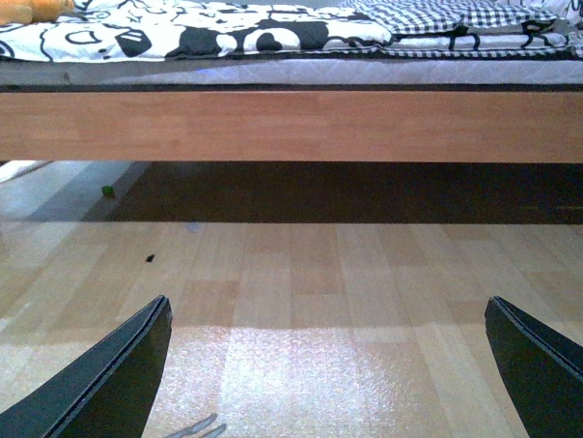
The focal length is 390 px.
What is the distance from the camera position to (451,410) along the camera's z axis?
0.627 m

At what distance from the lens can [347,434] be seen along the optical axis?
59.9 centimetres

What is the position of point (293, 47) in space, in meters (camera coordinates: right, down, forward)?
(0.005, -0.377, 0.850)

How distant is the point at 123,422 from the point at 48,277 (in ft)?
3.450

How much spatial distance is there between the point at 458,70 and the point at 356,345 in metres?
0.650

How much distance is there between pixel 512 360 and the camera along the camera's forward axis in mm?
89

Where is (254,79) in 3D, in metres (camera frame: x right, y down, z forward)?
(-0.084, -0.316, 0.877)

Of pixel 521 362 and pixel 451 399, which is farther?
pixel 451 399

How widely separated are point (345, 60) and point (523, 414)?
0.870 m

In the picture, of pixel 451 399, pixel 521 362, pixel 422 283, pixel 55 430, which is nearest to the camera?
pixel 55 430

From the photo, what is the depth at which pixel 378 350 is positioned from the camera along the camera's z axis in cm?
75.3

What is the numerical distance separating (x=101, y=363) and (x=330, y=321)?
0.789 m

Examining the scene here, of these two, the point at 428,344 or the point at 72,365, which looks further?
the point at 428,344

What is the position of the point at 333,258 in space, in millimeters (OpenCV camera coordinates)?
(111, 105, 1018)

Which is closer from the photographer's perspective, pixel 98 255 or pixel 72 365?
pixel 72 365

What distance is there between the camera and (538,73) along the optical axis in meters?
0.869

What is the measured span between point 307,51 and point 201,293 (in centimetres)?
60.7

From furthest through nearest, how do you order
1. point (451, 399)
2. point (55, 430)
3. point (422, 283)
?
point (422, 283), point (451, 399), point (55, 430)

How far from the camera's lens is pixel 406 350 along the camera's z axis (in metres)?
0.752

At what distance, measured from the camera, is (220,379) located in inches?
27.37

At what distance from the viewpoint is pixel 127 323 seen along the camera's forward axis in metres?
0.087

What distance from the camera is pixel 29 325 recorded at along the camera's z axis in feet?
2.661

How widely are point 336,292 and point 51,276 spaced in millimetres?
710
